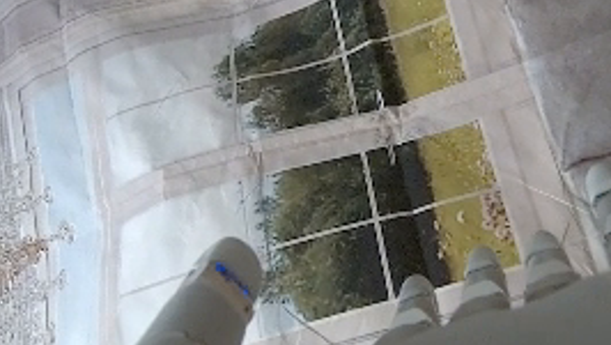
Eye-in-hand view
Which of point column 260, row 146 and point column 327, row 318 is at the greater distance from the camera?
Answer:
Point column 260, row 146.
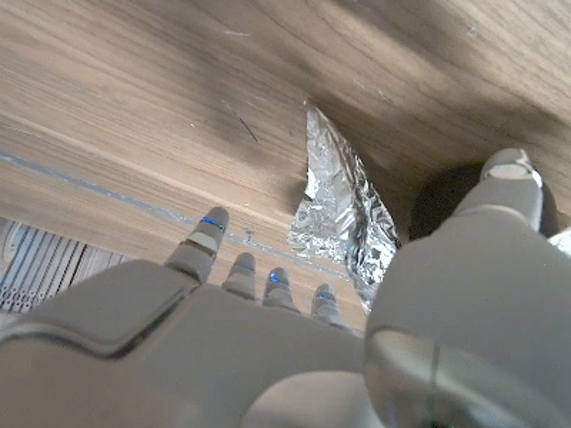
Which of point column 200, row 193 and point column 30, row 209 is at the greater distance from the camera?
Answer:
Point column 30, row 209.
